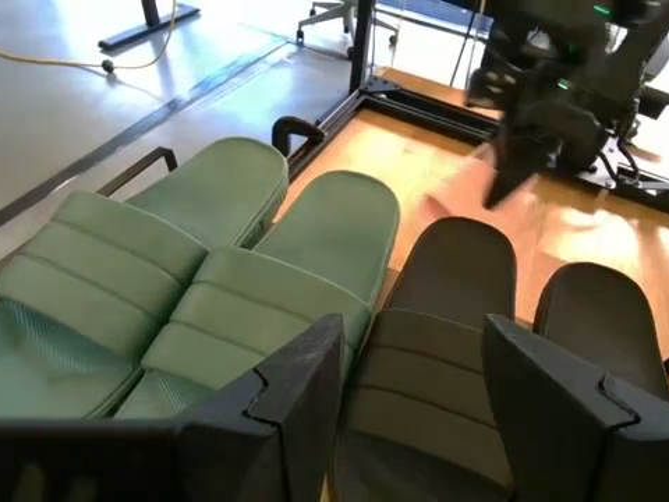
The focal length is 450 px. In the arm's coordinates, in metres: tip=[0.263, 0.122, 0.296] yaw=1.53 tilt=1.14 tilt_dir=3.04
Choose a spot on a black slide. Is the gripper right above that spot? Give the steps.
Black slide: pixel (418, 451)
Spot straight below the gripper: (362, 494)
Error right in the image ≈ 0.021 m
Error up in the image ≈ 0.014 m
Image right, in the arm's axes = (cos(yaw), sin(yaw)) = (cos(1.53), sin(1.53)) = (0.041, 0.999)
Image up, in the arm's axes = (-sin(yaw), cos(yaw)) = (-0.999, 0.041)
Move = error right · image right + error up · image up = 0.021 · (0.041, 0.999) + 0.014 · (-0.999, 0.041) = (-0.013, 0.022) m
Goal = tip + move = (0.263, 0.122) + (-0.013, 0.022) = (0.250, 0.144) m
Length of the move = √((-0.013)² + 0.022²) = 0.026 m
Lined up (within 0.02 m)? 0.026 ≥ 0.02, so no
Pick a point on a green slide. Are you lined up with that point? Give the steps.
Green slide: pixel (87, 290)
Spot straight below the gripper: (362, 494)
Error right in the image ≈ -0.131 m
Error up in the image ≈ 0.068 m
Image right, in the arm's axes = (cos(yaw), sin(yaw)) = (cos(1.53), sin(1.53)) = (0.041, 0.999)
Image up, in the arm's axes = (-sin(yaw), cos(yaw)) = (-0.999, 0.041)
Move = error right · image right + error up · image up = -0.131 · (0.041, 0.999) + 0.068 · (-0.999, 0.041) = (-0.073, -0.128) m
Goal = tip + move = (0.263, 0.122) + (-0.073, -0.128) = (0.190, -0.006) m
Length of the move = √((-0.073)² + (-0.128)²) = 0.147 m
Lined up (within 0.02 m)? 0.147 ≥ 0.02, so no
